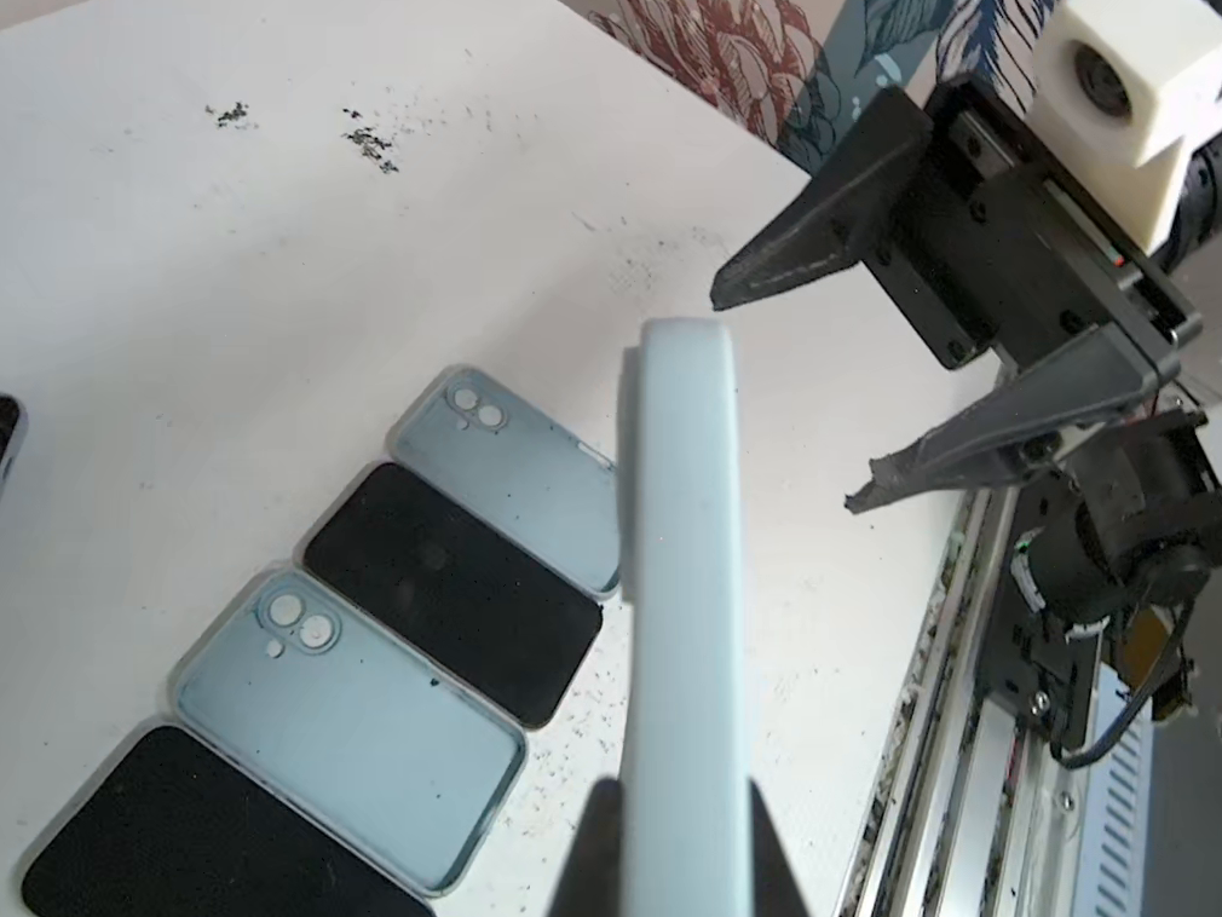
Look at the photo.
To retreat from the pale blue case at <349, 724>, should a gripper at the image's centre head right or left in the picture?
right

Looking at this photo's reflection in a mirror, which side of the picture is the phone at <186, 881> on, left or right?
right

